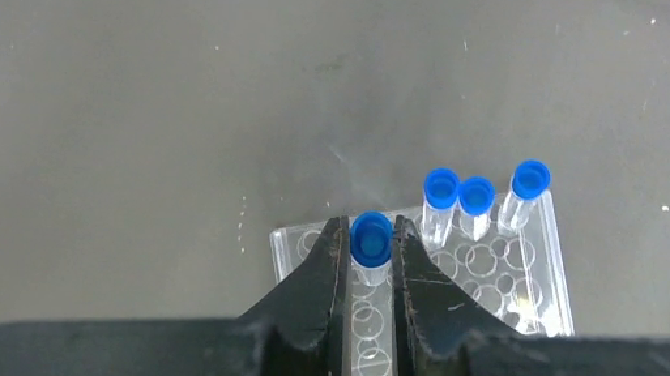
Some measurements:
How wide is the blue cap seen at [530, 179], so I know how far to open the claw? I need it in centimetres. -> 1.5 cm.
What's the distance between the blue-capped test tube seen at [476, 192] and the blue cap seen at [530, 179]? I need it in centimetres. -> 2.2 cm.
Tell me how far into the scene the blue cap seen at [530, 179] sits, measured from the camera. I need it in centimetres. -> 18.9 cm.
